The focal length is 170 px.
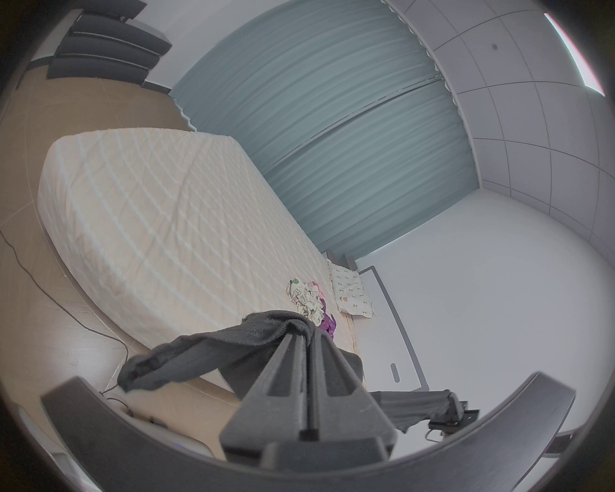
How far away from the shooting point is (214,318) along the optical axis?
43.2 centimetres

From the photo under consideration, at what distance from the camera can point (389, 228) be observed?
6.824 feet

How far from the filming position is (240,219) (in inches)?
32.37

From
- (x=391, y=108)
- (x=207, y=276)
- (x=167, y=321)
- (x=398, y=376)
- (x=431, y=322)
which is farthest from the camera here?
(x=391, y=108)

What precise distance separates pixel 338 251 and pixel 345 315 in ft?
3.178

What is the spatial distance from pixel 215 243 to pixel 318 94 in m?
1.803

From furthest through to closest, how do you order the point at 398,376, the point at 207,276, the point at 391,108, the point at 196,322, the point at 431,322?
the point at 391,108 > the point at 431,322 > the point at 398,376 > the point at 207,276 > the point at 196,322

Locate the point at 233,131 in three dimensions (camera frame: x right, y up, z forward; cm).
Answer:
(-81.6, 127.7, 155.2)

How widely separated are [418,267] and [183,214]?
1.973 metres

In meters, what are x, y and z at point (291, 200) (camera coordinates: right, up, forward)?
(-0.176, 0.536, 1.927)

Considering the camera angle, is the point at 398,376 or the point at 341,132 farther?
the point at 341,132

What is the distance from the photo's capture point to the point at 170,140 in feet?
1.796

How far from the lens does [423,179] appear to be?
173.0 centimetres

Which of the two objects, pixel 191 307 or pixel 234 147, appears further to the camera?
pixel 234 147

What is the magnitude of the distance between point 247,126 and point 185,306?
189.7 cm

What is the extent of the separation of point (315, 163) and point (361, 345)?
187.4cm

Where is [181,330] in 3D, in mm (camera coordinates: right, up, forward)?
(-317, -215, 333)

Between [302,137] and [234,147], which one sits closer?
[234,147]

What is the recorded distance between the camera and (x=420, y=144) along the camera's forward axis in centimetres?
153.4

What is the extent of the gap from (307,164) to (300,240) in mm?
872

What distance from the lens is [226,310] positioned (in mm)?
485

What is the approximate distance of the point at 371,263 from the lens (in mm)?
2064

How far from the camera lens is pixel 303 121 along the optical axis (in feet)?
4.922
